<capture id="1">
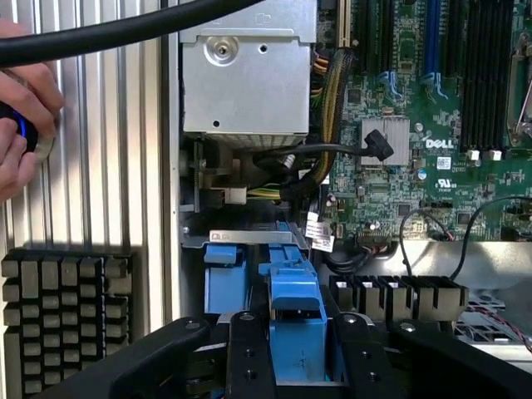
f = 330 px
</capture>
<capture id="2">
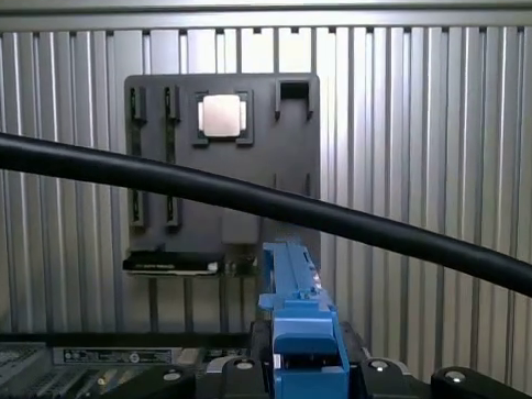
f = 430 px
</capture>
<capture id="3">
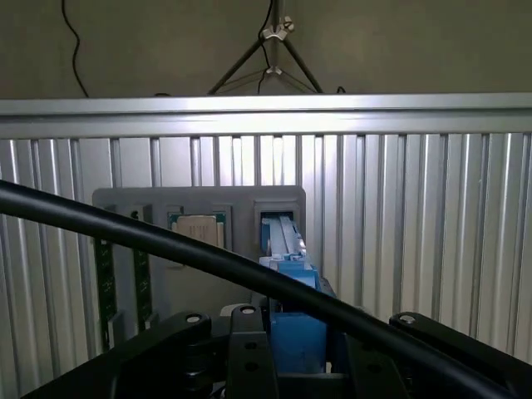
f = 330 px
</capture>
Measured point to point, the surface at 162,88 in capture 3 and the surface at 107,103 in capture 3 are 92 centimeters apart.
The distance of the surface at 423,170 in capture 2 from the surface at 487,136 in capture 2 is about 8 centimeters.
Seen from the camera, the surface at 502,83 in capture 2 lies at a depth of 47 centimeters.
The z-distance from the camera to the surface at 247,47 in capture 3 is 114 centimeters.
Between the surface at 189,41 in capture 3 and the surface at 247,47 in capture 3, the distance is 21 centimeters.
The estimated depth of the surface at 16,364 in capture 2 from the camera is 42 centimeters.
